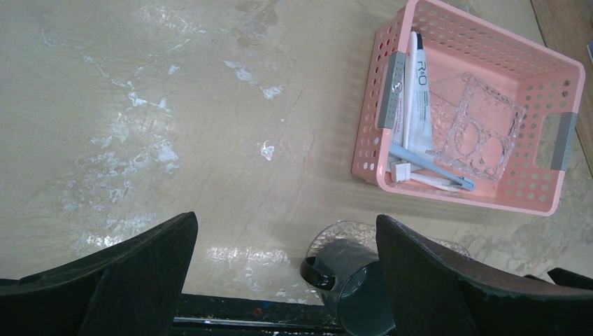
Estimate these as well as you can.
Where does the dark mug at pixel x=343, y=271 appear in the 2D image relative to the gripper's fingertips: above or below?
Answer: Below.
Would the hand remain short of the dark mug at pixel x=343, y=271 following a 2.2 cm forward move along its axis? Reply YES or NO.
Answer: YES.
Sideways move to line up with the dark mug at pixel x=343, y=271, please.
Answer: Right 52 mm.
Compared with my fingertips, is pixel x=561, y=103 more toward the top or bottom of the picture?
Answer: Top.
